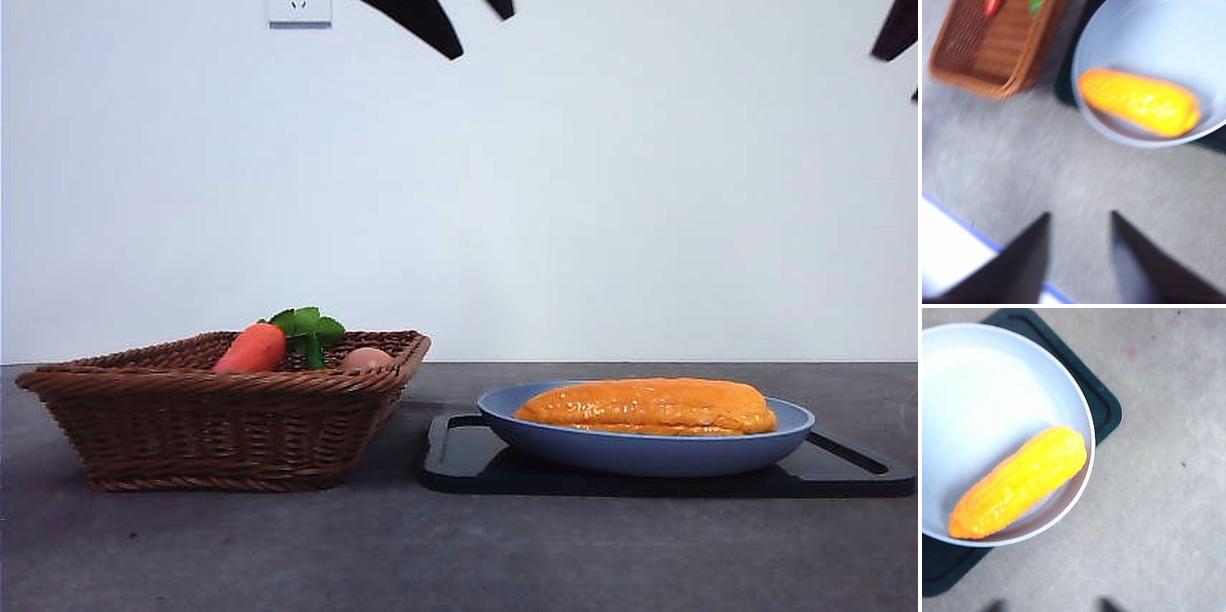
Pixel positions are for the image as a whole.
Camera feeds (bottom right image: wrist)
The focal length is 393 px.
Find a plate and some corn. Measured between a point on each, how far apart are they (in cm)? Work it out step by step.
Plate: at (925, 409), depth ≈ 35.7 cm
Corn: at (1018, 482), depth ≈ 31.7 cm
Gap in the image plane ≈ 11.1 cm
Depth gap = 35.7 − 31.7 = 4.0 cm
Total distance = √(gap in the image plane² + depth gap²) = √(11.1² + 4.0²) = 11.8 cm
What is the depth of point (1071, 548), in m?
0.367
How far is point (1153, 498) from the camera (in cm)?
40.2
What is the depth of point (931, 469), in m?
0.345
